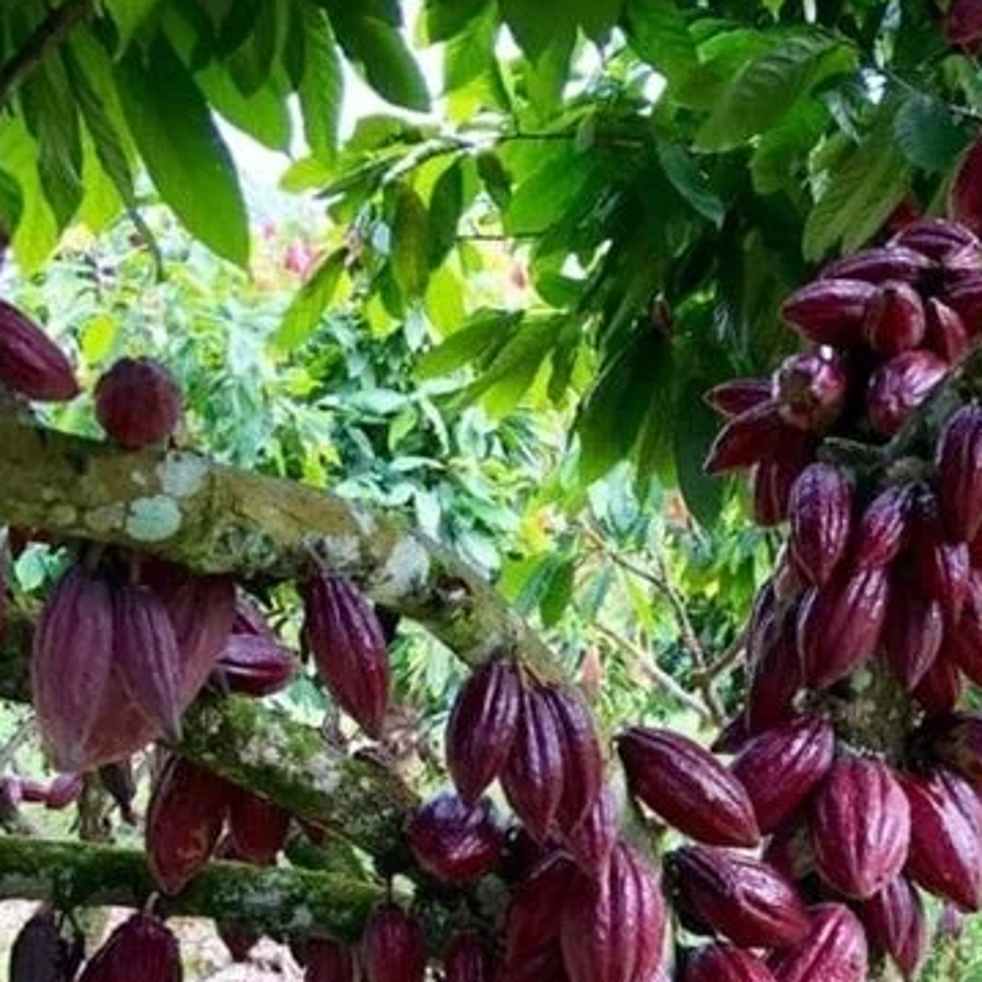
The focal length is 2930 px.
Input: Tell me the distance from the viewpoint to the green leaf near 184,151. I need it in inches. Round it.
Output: That's 89 inches.
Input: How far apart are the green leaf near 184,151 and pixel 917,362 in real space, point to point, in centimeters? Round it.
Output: I'd say 67 centimeters.
